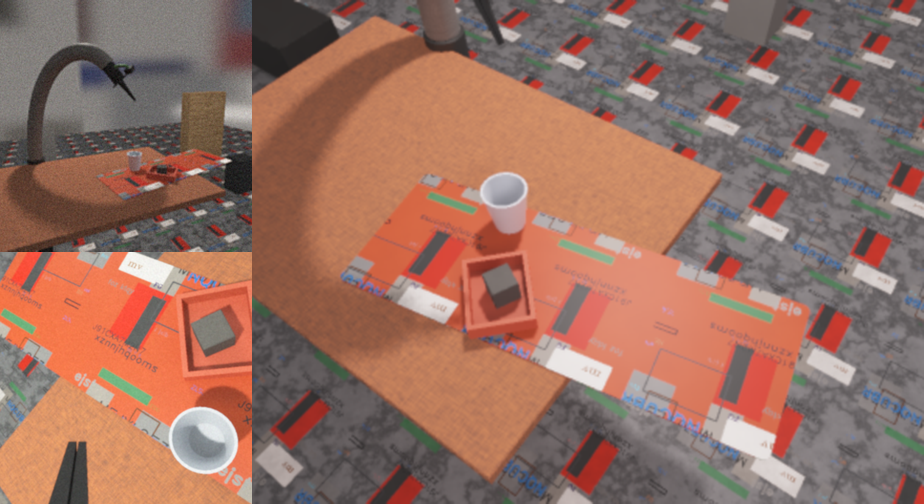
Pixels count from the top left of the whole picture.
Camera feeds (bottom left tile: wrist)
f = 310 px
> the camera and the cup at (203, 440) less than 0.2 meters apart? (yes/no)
no
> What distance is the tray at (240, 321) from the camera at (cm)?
approximately 45.4 centimeters
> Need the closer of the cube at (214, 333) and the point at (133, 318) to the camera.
the cube at (214, 333)
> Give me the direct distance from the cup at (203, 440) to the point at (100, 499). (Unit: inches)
approximately 6.9 inches
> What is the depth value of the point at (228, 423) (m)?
approximately 0.361 meters
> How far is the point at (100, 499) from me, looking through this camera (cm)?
approximately 47.0 centimeters
